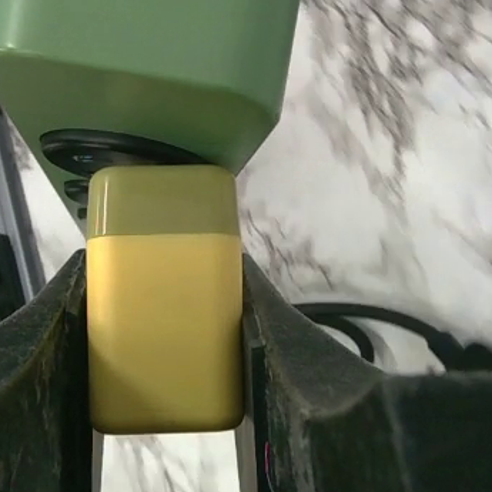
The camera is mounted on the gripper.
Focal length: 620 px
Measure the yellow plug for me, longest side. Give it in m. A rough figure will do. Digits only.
0.05
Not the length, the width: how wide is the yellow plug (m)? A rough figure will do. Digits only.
0.03
